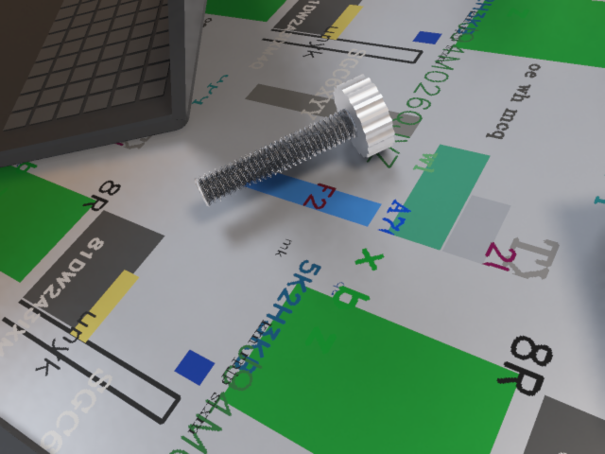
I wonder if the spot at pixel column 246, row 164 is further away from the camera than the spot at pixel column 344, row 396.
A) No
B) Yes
B)
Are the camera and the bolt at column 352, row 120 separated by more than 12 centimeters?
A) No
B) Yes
B)
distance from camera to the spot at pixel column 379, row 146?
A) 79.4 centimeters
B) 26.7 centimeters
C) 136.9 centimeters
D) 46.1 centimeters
B)
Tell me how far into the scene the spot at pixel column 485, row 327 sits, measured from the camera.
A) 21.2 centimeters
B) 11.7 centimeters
A)
